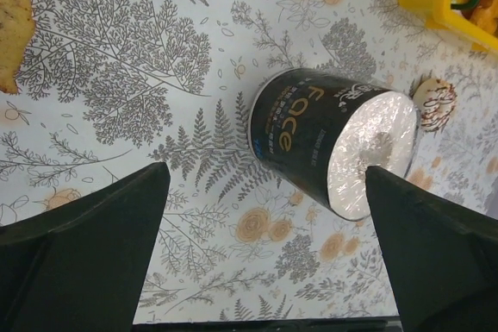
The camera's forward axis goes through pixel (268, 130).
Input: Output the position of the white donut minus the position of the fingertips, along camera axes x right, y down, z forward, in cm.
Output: (20.3, -5.8, 25.8)
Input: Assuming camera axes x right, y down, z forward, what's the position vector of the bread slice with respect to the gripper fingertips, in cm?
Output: (-12.5, -7.6, 1.7)
